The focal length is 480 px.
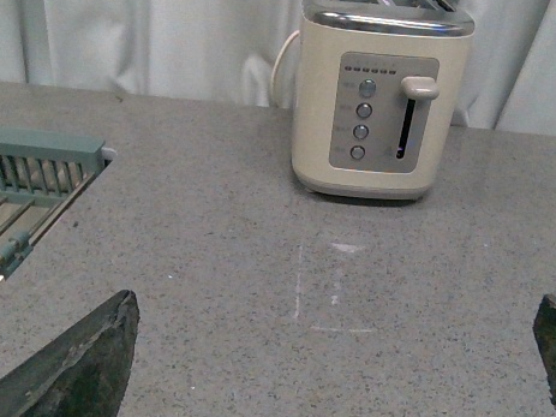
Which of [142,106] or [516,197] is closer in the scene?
[516,197]

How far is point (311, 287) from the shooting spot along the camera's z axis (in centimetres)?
38.9

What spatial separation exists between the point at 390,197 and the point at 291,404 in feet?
0.845

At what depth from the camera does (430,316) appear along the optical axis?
1.197 feet

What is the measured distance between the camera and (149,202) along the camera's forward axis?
1.607 feet

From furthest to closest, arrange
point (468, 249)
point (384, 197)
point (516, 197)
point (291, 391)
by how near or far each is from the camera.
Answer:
1. point (516, 197)
2. point (384, 197)
3. point (468, 249)
4. point (291, 391)

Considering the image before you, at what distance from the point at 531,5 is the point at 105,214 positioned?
0.577 m

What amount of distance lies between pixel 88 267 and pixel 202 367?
0.485 ft

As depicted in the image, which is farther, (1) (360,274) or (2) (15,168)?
(2) (15,168)

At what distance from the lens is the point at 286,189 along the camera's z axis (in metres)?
0.522

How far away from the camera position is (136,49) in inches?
28.35

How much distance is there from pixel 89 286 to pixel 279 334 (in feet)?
0.515

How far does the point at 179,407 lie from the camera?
288mm

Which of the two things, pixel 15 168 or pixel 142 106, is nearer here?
pixel 15 168

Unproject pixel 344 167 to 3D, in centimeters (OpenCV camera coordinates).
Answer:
(6.4, -4.0, 46.6)

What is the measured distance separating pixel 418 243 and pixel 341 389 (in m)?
0.189

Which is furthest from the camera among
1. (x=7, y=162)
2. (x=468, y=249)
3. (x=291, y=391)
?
(x=7, y=162)

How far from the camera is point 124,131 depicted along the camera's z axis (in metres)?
0.639

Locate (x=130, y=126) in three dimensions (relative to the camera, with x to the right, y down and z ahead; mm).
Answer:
(-200, -110, 655)

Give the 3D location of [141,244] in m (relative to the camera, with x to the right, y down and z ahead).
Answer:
(-0.122, 0.032, 0.429)

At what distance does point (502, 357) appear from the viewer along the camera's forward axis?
333 mm

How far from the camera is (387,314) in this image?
366 mm

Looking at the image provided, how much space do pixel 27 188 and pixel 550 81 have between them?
0.708 m
